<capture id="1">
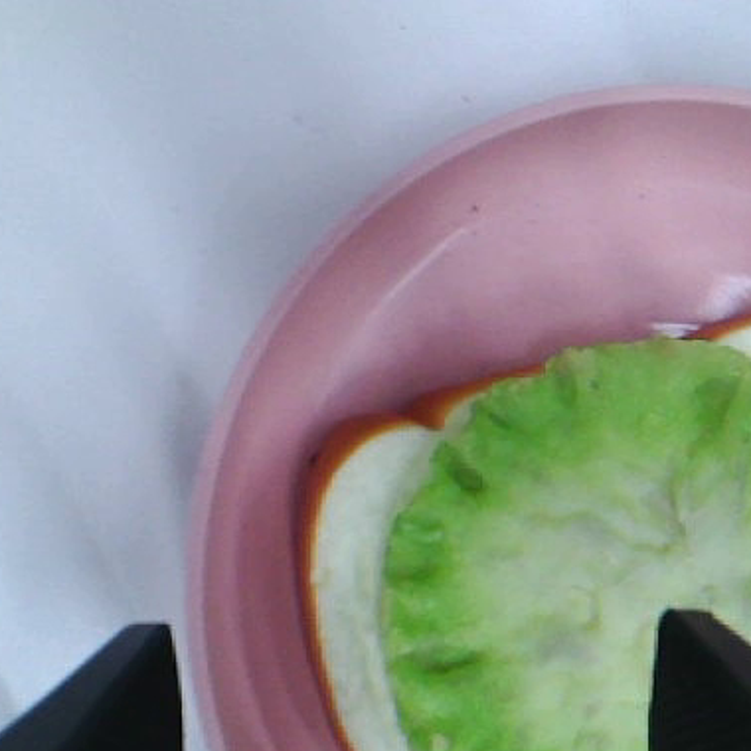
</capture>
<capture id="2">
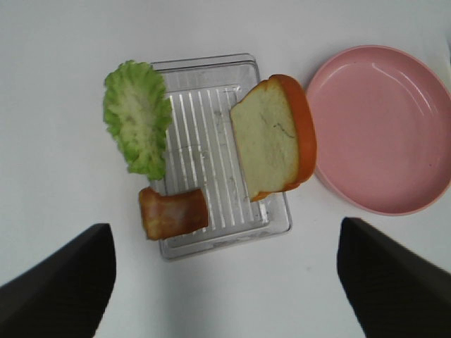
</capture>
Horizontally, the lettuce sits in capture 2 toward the left.
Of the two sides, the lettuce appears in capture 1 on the right.
